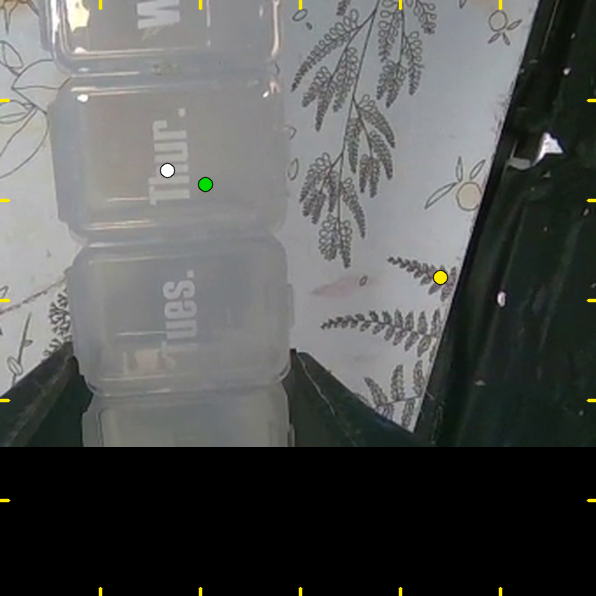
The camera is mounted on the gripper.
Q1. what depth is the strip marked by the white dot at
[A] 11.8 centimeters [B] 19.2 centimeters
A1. A

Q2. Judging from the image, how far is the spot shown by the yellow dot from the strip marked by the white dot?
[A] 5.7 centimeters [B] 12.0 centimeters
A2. B

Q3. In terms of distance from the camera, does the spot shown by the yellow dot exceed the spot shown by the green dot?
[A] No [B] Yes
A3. B

